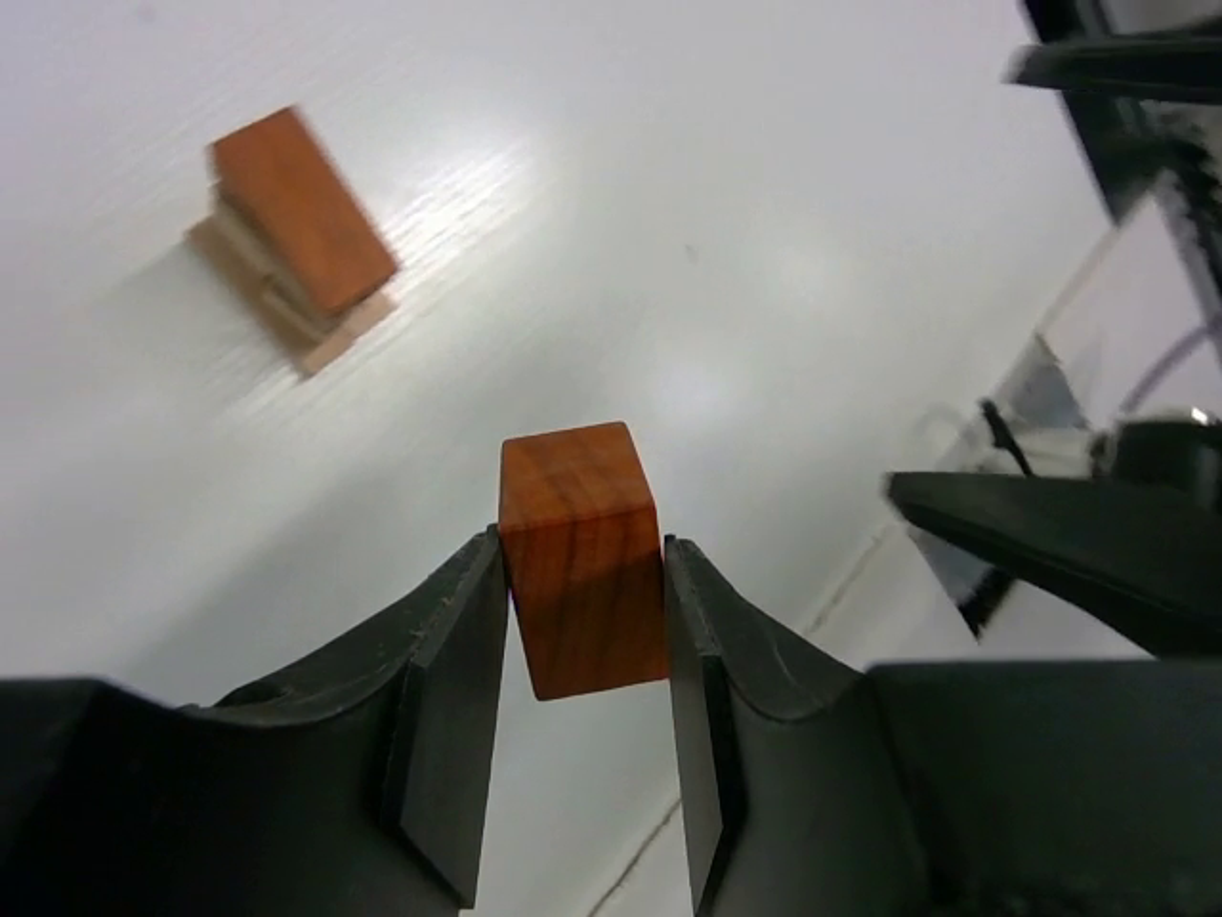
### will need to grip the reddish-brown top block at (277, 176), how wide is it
approx. 3.0 cm

